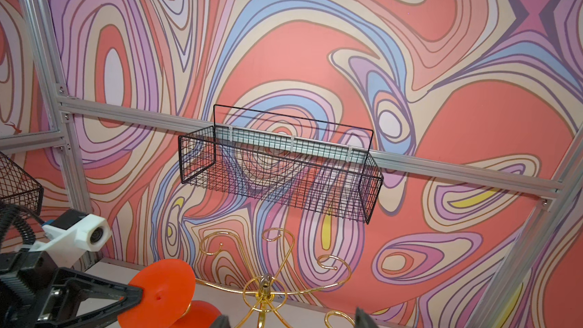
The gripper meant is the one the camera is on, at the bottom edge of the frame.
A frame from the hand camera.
Projected onto the approach axis, the distance from the fingertips to the rack seen at (x=264, y=292) comes to 15.5 cm.
The lateral move that lines the hand up with the rack seen at (x=264, y=292) is 3.6 cm to the left.
